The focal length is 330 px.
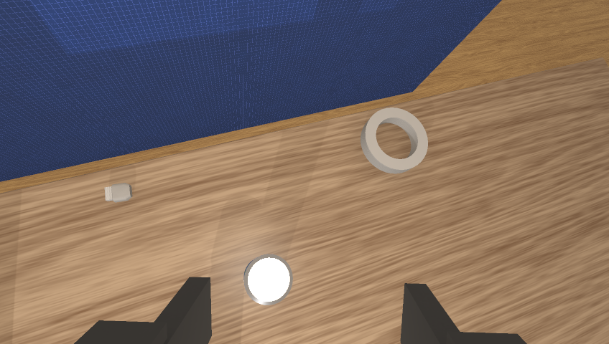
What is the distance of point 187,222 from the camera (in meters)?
0.48

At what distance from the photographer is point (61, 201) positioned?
456 millimetres

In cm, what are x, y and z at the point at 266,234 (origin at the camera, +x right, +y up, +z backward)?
(-5.8, -9.5, -49.4)

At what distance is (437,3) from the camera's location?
33.71 inches

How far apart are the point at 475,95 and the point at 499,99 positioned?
0.05 meters

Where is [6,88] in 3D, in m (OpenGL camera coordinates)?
(-0.615, 0.173, -0.672)

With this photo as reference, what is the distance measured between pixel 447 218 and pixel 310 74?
0.63m

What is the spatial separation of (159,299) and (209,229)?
4.41 inches

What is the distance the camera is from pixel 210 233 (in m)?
0.48

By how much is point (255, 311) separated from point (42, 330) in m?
0.27

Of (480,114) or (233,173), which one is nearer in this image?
(233,173)

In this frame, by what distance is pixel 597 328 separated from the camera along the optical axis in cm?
54.8

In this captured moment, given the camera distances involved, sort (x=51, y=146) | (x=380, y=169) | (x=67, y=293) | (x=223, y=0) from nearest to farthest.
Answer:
1. (x=67, y=293)
2. (x=380, y=169)
3. (x=223, y=0)
4. (x=51, y=146)

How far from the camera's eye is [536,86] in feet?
2.21

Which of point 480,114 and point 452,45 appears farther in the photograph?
point 452,45

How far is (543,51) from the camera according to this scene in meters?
1.65

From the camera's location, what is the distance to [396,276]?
51.2 cm
